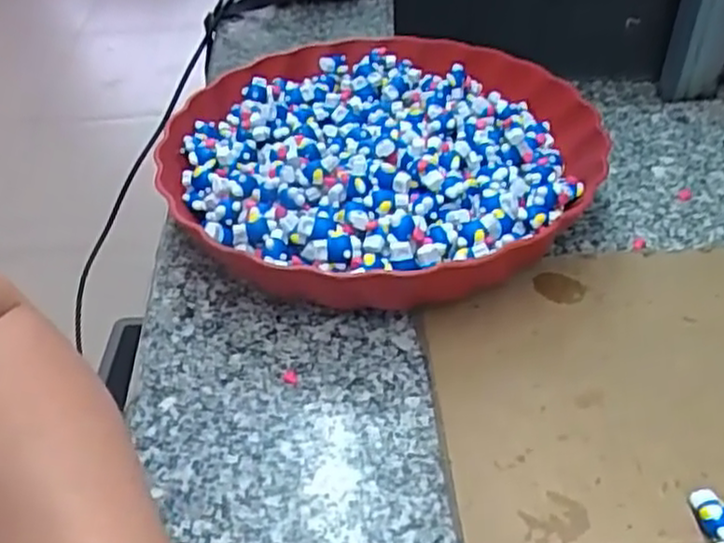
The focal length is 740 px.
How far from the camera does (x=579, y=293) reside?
38.3cm

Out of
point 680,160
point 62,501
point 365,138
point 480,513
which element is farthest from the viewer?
point 680,160

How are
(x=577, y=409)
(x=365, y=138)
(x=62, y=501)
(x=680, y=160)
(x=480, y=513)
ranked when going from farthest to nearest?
(x=680, y=160), (x=365, y=138), (x=577, y=409), (x=480, y=513), (x=62, y=501)

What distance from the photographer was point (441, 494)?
0.989 ft

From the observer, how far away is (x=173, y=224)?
42.9 centimetres

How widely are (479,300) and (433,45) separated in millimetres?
217

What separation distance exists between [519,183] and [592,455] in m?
0.154

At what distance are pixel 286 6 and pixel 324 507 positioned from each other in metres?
0.588

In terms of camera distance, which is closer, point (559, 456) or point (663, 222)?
point (559, 456)

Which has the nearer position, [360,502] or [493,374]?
[360,502]

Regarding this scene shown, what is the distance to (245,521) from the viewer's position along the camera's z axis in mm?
295

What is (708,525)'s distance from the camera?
0.277 m

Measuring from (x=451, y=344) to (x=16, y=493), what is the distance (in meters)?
0.206

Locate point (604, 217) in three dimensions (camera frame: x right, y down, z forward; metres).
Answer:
(0.142, -0.031, 0.435)

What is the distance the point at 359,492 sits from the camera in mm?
303

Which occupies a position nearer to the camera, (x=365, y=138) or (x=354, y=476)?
(x=354, y=476)

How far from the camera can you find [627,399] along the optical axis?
1.081ft

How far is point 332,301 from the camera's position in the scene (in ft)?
1.174

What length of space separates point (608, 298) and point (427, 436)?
0.420 feet

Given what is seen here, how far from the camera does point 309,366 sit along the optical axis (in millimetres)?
355

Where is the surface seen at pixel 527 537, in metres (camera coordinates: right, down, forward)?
(0.063, 0.102, 0.283)

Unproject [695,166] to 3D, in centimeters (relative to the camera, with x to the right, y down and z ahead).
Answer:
(21.2, -6.7, 47.3)

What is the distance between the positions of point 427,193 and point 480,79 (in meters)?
0.173
